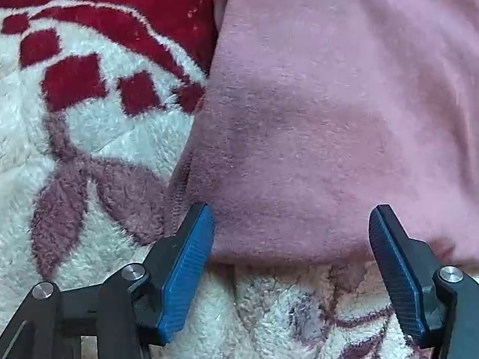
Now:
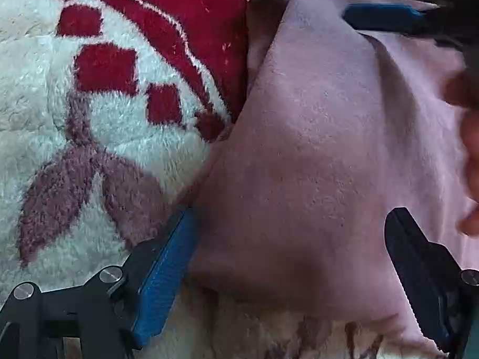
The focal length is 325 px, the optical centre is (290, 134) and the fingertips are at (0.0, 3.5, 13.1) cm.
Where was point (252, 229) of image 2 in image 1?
[249, 195]
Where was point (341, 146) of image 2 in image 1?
[323, 83]
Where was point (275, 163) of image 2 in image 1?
[256, 121]
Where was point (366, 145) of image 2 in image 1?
[352, 74]
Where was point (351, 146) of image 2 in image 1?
[335, 80]
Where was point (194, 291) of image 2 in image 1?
[211, 269]
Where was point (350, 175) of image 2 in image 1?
[338, 111]
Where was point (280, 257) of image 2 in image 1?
[286, 216]
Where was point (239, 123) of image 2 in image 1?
[209, 92]
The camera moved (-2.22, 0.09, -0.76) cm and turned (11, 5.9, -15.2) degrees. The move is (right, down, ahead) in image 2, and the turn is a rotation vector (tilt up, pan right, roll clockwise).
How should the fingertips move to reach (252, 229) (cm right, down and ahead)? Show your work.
Match in image 1: (249, 195)
Lens distortion: small
With the camera's turn undone = (249, 195) rotated by (-11, -5.9, 15.2) degrees = (187, 245)
Parallax in x = 187 − 252 = -65 px
Pixels from centre = 187 − 290 = -103 px
Depth = (focal length × move right − pixels from centre × move ahead) ÷ parallax = (325 × (-2.22) − (-103) × (-0.76)) ÷ (-65) = (-721.5 − 78.28) ÷ (-65) = -799.78 ÷ (-65) = 12.3 cm
Right of the camera = (x − centre x) × depth ÷ focal length = (252 − 290) × 12.3 ÷ 325 = -1.4 cm
Down from the camera = (y − centre y) × depth ÷ focal length = (229 − 134) × 12.3 ÷ 325 = 3.6 cm
Offset = (right, down, depth) − fingertips = (-1.4, 3.6, 12.3) − (0.0, 3.5, 13.1) = (-1.4, 0.1, -0.8) cm
Is that point where the fingertips would close? yes
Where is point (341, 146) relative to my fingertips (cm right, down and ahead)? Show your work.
Match in image 1: (323, 83)
Lens distortion: small
With the camera's turn undone = (323, 83) rotated by (-11, -5.9, 15.2) degrees = (293, 151)
Parallax in x = 293 − 341 = -48 px
Pixels from centre = 293 − 290 = 3 px
Depth = (focal length × move right − pixels from centre × move ahead) ÷ parallax = (325 × (-2.22) − 3 × (-0.76)) ÷ (-48) = (-721.5 − (-2.28)) ÷ (-48) = -719.22 ÷ (-48) = 15.0 cm
Right of the camera = (x − centre x) × depth ÷ focal length = (341 − 290) × 15.0 ÷ 325 = 2.4 cm
Down from the camera = (y − centre y) × depth ÷ focal length = (146 − 134) × 15.0 ÷ 325 = 0.6 cm
Offset = (right, down, depth) − fingertips = (2.4, 0.6, 15.0) − (0.0, 3.5, 13.1) = (2.4, -2.9, 1.9) cm
Is that point where the fingertips would close? no
